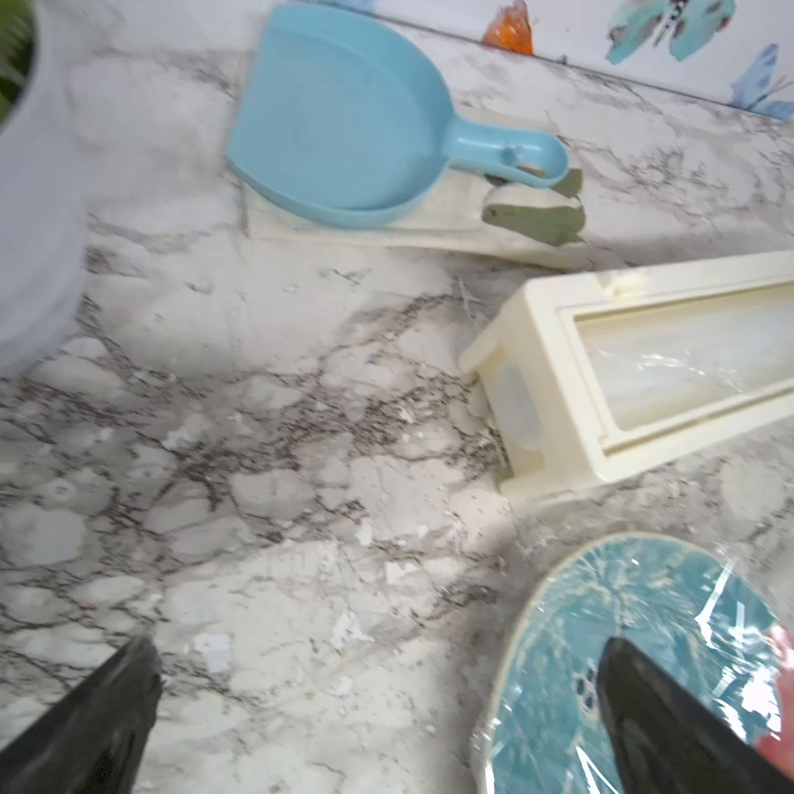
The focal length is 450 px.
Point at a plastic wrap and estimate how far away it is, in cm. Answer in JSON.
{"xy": [644, 588], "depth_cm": 24.4}
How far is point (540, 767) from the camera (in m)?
0.198
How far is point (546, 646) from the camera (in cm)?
21.5
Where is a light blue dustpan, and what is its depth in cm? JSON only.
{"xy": [348, 133], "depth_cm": 28.9}
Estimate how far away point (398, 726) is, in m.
0.204
